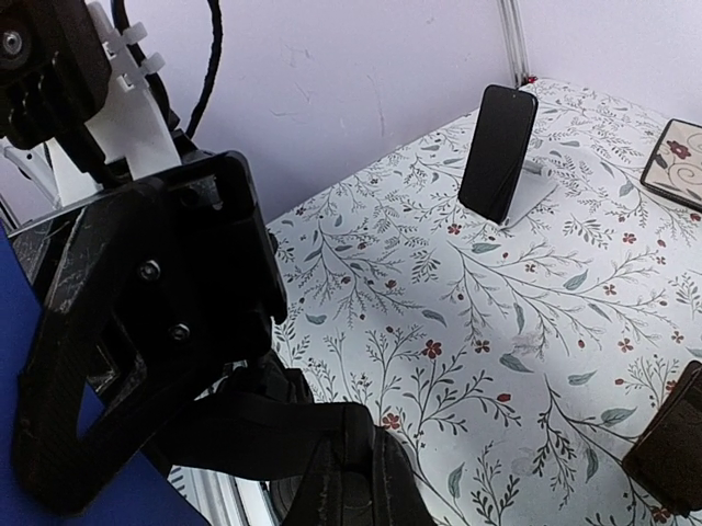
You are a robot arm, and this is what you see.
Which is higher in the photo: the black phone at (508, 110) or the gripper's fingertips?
The black phone at (508, 110)
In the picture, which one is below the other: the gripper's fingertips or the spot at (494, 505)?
The spot at (494, 505)
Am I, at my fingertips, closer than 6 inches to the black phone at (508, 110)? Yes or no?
No
